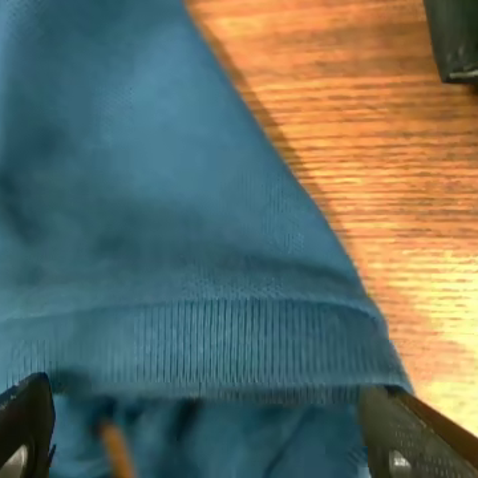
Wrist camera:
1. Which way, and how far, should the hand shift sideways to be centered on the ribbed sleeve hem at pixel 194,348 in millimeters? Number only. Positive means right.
-5
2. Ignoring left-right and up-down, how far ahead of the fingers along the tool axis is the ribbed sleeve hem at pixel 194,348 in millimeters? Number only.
16
